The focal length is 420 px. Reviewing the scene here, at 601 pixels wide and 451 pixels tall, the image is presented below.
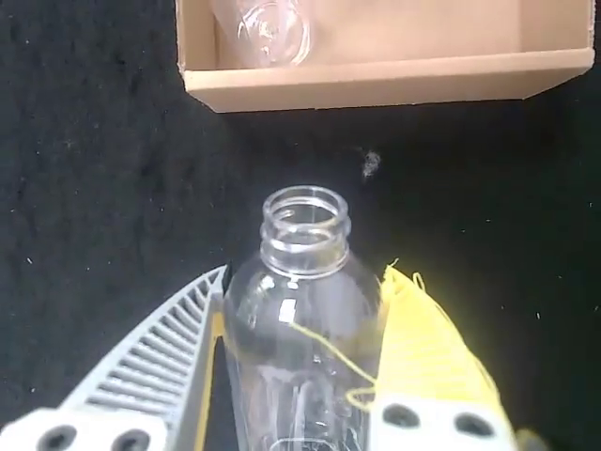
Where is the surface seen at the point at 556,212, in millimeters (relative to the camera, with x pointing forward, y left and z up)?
(219, -132, 6)

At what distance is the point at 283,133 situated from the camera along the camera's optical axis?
24.7 cm

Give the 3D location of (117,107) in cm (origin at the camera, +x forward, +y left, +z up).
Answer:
(26.9, 11.5, 7.4)

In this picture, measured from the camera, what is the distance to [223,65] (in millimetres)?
243

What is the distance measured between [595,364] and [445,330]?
0.161m

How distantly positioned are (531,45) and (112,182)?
247mm

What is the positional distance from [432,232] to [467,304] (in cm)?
4.1

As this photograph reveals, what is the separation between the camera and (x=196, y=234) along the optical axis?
250mm

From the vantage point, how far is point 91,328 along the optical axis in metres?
0.251

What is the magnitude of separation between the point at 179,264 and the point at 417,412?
0.644 feet

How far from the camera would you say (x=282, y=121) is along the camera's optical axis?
24.7 centimetres

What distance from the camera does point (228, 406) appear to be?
0.240 m

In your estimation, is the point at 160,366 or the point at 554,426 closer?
the point at 160,366

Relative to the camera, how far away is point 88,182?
264 mm

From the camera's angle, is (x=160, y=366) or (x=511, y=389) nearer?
(x=160, y=366)

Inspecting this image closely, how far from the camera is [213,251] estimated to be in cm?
24.7

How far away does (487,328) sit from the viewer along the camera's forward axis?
0.219 meters

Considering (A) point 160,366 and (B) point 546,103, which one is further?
(B) point 546,103

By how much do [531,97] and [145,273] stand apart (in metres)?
0.236

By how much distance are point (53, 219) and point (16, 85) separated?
0.329 ft

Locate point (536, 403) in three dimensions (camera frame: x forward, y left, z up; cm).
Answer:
(21.2, -11.8, -8.9)
